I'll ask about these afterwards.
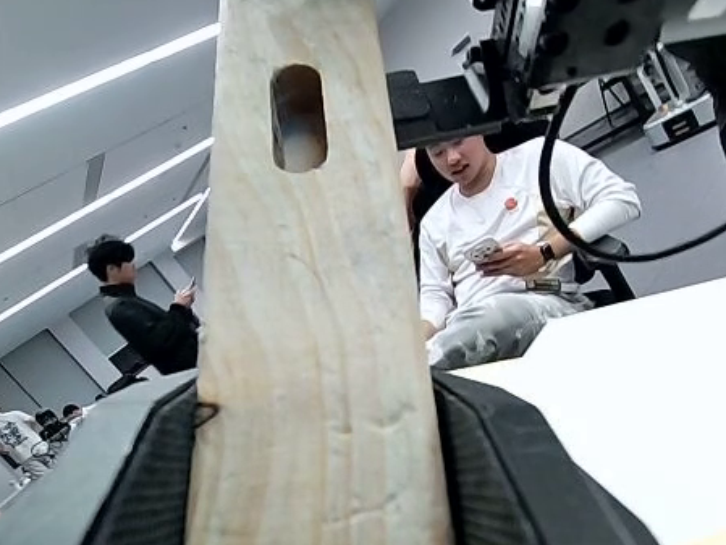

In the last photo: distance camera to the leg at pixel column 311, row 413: 7.8 centimeters
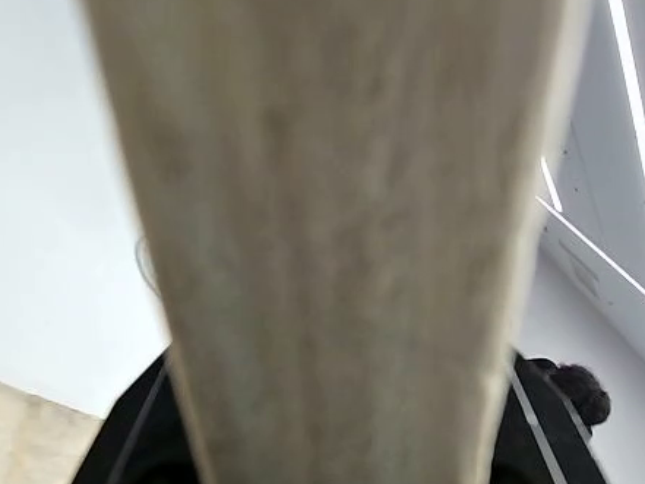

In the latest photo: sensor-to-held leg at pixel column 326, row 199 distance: 4.2 centimeters
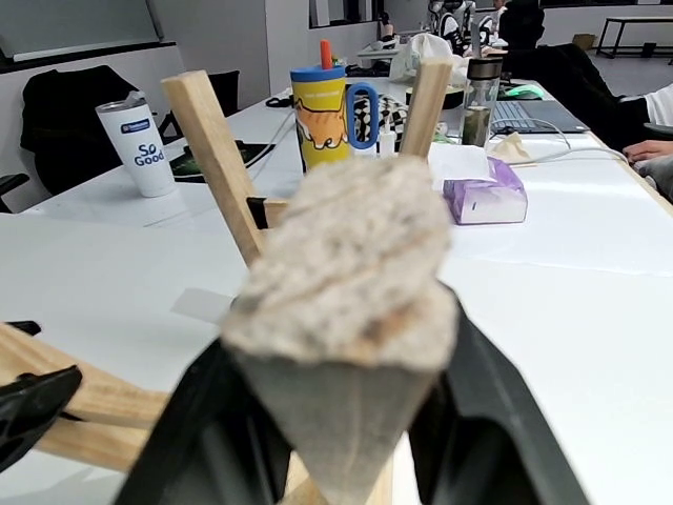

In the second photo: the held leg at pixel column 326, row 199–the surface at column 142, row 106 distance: 1.8 centimeters
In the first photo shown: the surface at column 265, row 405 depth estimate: 7.8 centimeters
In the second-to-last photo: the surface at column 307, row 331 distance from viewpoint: 4.7 centimeters
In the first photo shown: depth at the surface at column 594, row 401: 56.2 centimeters
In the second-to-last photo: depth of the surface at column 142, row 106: 3.9 centimeters
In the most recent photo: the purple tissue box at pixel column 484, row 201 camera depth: 45.8 centimeters
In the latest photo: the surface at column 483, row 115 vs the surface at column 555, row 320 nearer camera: the surface at column 555, row 320
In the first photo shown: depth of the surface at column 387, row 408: 7.9 centimeters
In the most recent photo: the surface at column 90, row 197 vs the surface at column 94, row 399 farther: the surface at column 90, row 197
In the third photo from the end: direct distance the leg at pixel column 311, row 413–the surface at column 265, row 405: 0.8 centimeters
